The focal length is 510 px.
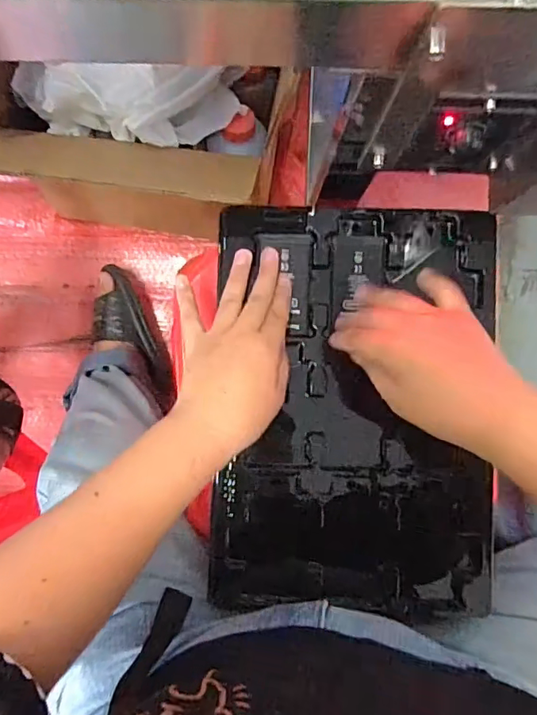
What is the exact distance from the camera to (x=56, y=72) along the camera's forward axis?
0.64 m

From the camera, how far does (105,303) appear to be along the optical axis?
86.8 cm

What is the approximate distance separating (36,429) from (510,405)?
845 millimetres

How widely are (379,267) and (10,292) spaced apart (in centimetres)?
77.3

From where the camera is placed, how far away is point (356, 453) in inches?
16.82

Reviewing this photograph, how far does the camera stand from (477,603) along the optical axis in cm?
42.1

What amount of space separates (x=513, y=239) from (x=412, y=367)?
79.5cm

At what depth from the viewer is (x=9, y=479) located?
0.79 meters

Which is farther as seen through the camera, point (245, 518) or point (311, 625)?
point (245, 518)

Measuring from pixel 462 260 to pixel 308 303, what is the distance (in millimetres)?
133

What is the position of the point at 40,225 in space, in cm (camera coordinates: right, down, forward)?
(-41.1, -23.9, 90.2)

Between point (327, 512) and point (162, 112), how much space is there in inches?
20.67

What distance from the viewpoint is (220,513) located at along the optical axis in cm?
41.0

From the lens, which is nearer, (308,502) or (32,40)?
(308,502)

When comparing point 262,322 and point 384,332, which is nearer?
point 384,332

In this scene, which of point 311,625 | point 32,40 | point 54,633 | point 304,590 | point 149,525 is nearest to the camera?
point 54,633

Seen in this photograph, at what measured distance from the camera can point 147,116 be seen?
64.0 cm

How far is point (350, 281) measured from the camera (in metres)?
0.43

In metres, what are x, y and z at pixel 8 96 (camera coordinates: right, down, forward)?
(-0.339, -0.340, 0.650)

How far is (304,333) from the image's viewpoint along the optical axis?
429mm

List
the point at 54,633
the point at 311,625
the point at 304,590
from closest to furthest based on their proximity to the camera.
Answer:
the point at 54,633 < the point at 311,625 < the point at 304,590

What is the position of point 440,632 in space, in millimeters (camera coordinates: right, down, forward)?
(139, 223, 421)

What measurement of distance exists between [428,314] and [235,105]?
49.1cm
